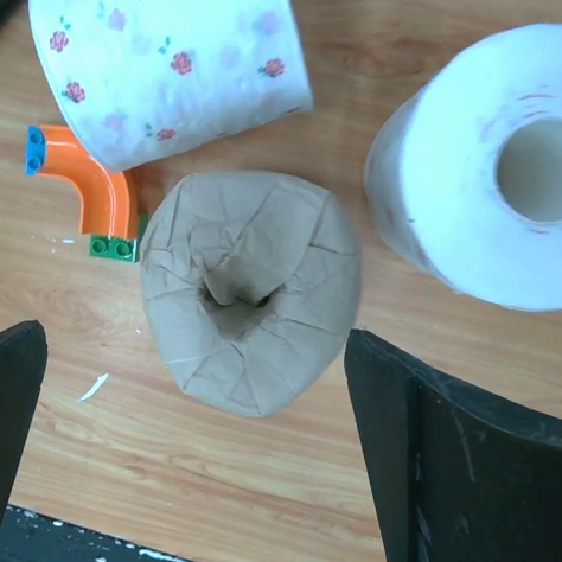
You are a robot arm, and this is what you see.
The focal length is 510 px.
If the white roll at 537,164 and the tan-wrapped paper towel roll at 250,247 were packed in a box in reverse order from how the photo shows them, which side would the white roll at 537,164 be on, right or left?
=> Left.
Which side of the tan-wrapped paper towel roll at 250,247, right or left in the camera view, faces away from the white roll at 537,164?
=> Left.
